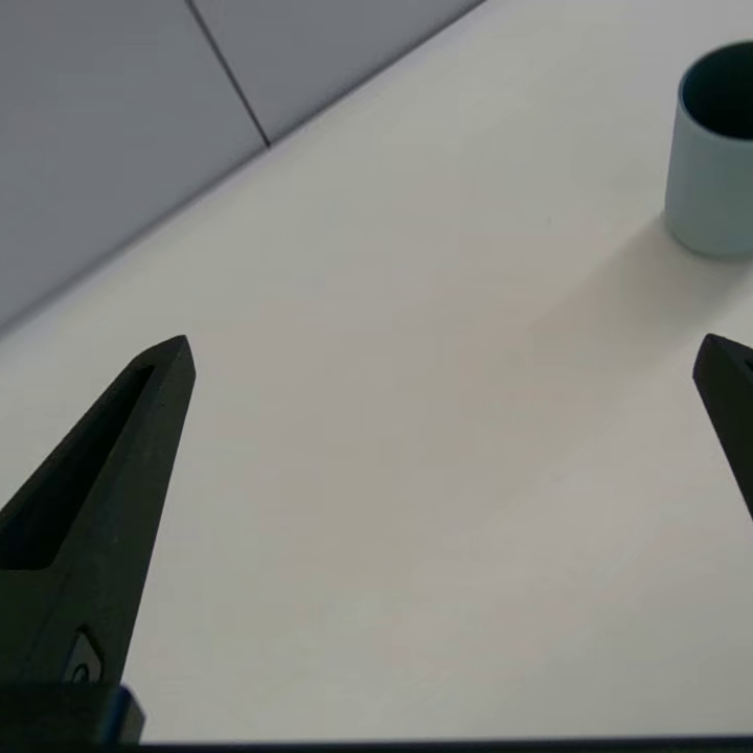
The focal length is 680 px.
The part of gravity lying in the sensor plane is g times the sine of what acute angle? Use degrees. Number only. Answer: 32
